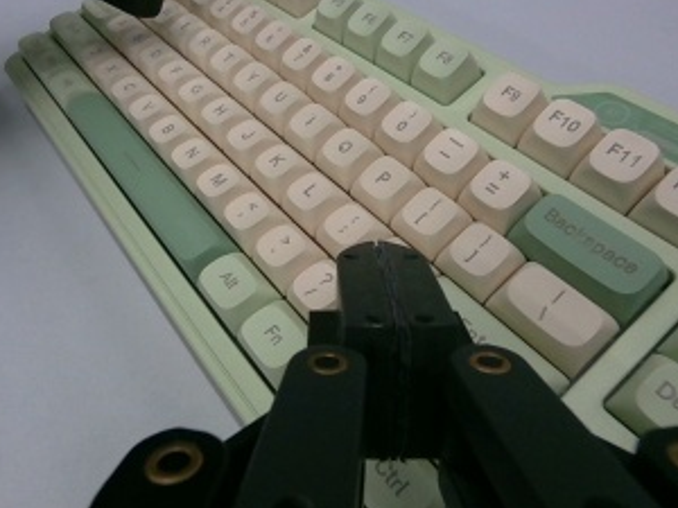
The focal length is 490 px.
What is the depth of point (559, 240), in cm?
12.6
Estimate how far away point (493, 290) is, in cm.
12.9
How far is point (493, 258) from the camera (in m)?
0.130
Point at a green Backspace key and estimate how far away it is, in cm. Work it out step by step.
Location: (586, 249)
Opposite edges: (569, 283), (611, 227)
Apparent span = sqrt((611 - 569)**2 + (283 - 227)**2) = 70 px
Actual span ~ 1.8 cm
Depth = focal length * actual span / apparent span = 490 * 1.8 / 70 = 12.6 cm
